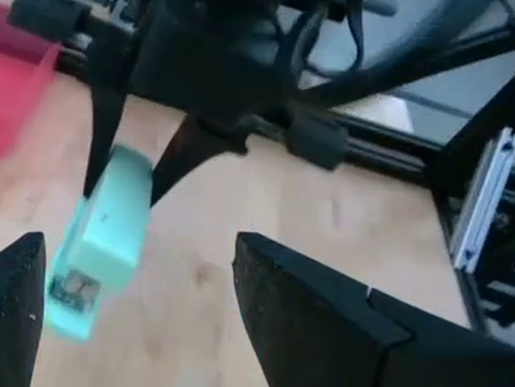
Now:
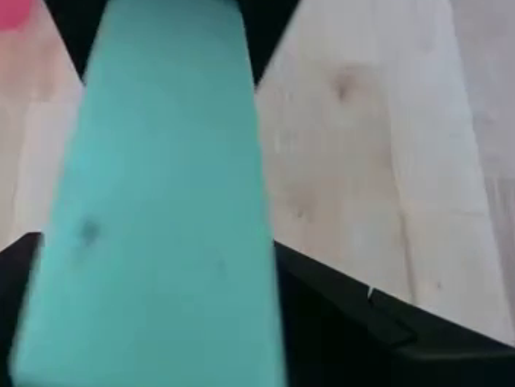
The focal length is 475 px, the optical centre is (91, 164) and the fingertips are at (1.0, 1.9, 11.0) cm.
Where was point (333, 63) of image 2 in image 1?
[196, 259]
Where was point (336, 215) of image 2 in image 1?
[174, 362]
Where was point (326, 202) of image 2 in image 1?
[169, 352]
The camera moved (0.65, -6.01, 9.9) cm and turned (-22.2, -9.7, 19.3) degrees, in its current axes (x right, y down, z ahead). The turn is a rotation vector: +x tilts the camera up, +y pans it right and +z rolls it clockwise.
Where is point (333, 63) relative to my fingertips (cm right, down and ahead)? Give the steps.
In image 1: (196, 259)
Lens distortion: small
Corrected for the turn = (196, 259) rotated by (22.2, 9.7, -19.3) degrees = (282, 18)
Disparity in x = 282 - 333 = -51 px
Pixels from centre = 282 - 91 = 191 px
Depth = (focal length × move right - pixels from centre × move ahead) / disparity = (475 × 0.65 - 191 × 9.9) / (-51) = (308.75 - 1890.9) / (-51) = -1582.15 / (-51) = 31.0 cm
Right of the camera ≈ 16.0 cm
Down from the camera ≈ -6.6 cm
Offset = (right, down, depth) - fingertips = (16.0, -6.6, 31.0) - (1.0, 1.9, 11.0) = (15.0, -8.5, 20.0) cm
Between the fingers? no
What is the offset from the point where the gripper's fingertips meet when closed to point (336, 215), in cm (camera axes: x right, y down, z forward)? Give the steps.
In image 1: (174, 362)
Lens distortion: small
Corrected for the turn = (174, 362) rotated by (22.2, 9.7, -19.3) degrees = (281, 125)
Disparity in y = 125 - 215 = -90 px
Pixels from centre = 125 - 164 = -39 px
Depth = (focal length × move down - pixels from centre × move ahead) / disparity = (475 × (-6.01) - (-39) × 9.9) / (-90) = (-2854.75 - (-386.1)) / (-90) = -2468.65 / (-90) = 27.4 cm
Right of the camera = (x - centre x) × depth / focal length = (336 - 91) × 27.4 / 475 = 14.1 cm
Down from the camera = (y - centre y) × depth / focal length = (215 - 164) × 27.4 / 475 = 2.9 cm
Offset = (right, down, depth) - fingertips = (14.1, 2.9, 27.4) - (1.0, 1.9, 11.0) = (13.1, 1.0, 16.4) cm
Between the fingers? no
